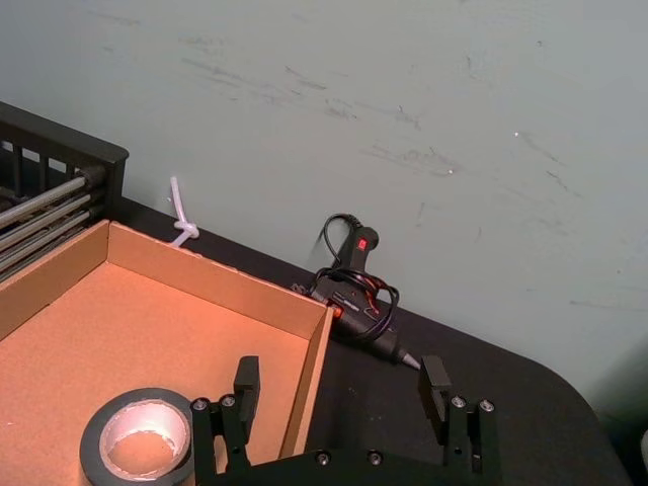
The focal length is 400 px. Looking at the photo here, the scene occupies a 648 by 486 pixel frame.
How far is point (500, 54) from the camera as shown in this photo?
0.325 m

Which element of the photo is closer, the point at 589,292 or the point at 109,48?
the point at 109,48

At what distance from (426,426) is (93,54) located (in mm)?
453

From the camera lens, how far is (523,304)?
16.81 inches

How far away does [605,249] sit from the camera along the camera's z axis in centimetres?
38.8

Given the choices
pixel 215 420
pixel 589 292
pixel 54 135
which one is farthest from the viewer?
pixel 589 292

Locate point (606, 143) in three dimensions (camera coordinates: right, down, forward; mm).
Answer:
(244, -92, 344)

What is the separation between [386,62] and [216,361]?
0.281 m

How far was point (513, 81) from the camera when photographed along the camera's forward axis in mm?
333

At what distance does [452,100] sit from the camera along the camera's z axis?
0.346 meters

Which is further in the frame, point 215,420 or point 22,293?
point 22,293

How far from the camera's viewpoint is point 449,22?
0.321 metres

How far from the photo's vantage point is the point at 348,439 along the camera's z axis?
274 millimetres

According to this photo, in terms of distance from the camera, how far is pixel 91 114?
1.350ft

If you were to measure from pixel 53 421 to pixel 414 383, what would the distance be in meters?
0.259

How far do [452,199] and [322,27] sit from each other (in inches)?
7.66

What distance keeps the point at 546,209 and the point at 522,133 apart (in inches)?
3.09

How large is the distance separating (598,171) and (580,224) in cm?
5.2

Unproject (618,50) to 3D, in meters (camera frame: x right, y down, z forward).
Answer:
(0.231, -0.157, 0.313)

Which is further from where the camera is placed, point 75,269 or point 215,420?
point 75,269

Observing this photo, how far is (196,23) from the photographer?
0.353 m

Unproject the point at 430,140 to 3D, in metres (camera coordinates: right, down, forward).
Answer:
(0.095, -0.100, 0.364)

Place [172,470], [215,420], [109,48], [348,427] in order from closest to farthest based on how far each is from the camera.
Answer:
[215,420], [172,470], [348,427], [109,48]
